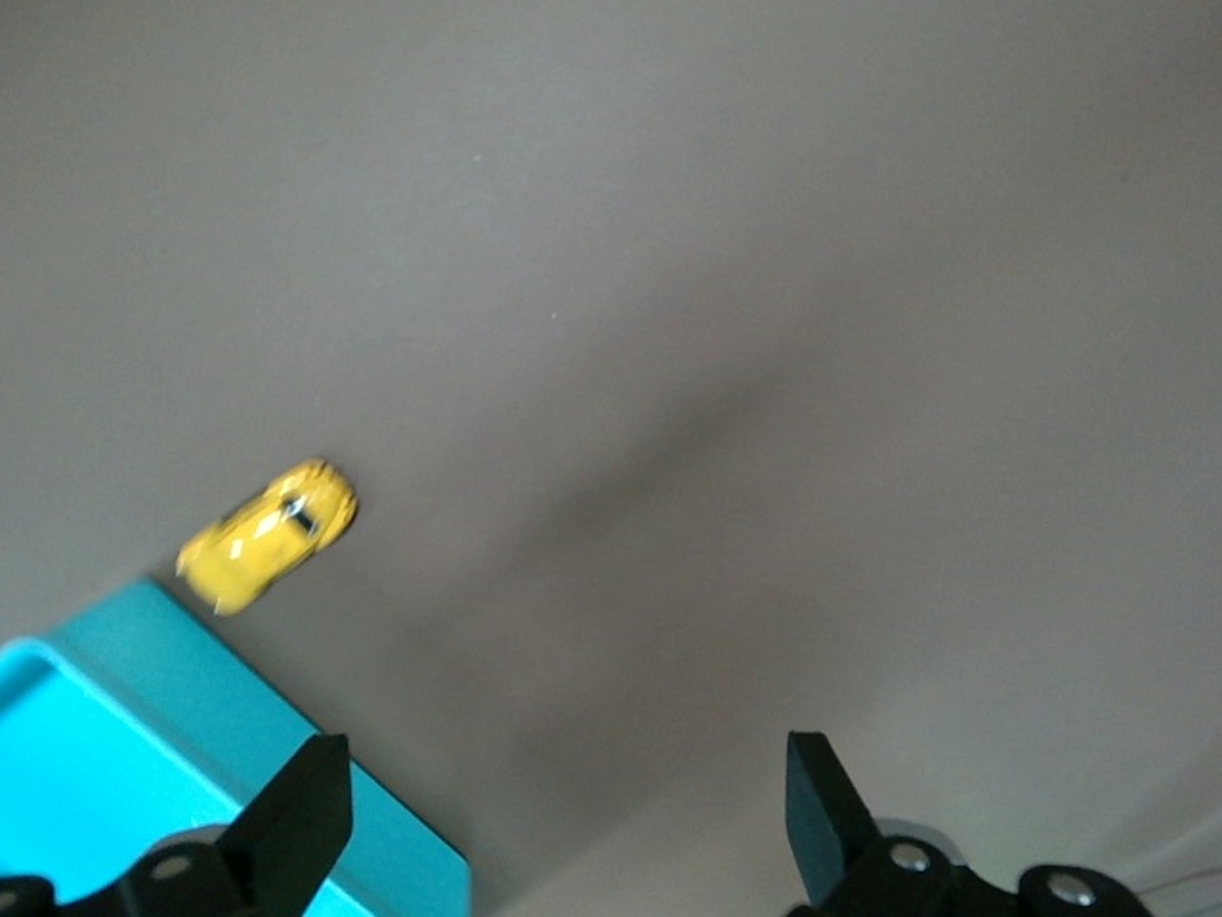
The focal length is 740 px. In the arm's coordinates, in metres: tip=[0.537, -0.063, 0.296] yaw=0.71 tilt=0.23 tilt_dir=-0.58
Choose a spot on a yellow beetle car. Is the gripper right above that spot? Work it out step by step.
Yellow beetle car: at (277, 530)
Spot straight below the gripper: (566, 422)
Gap right in the image ≈ -0.168 m
Gap up in the image ≈ -0.050 m
Image right, in the arm's axes = (cos(yaw), sin(yaw)) = (cos(0.71), sin(0.71)) = (0.758, 0.652)
Image up, in the arm's axes = (-sin(yaw), cos(yaw)) = (-0.652, 0.758)
Move = gap right × image right + gap up × image up = -0.168 × (0.758, 0.652) + (-0.050) × (-0.652, 0.758) = (-0.095, -0.147) m
Target = tip + move = (0.537, -0.063) + (-0.095, -0.147) = (0.442, -0.210) m
Length of the move = √((-0.095)² + (-0.147)²) = 0.175 m
Lined up (within 0.02 m)? 0.175 ≥ 0.02, so no
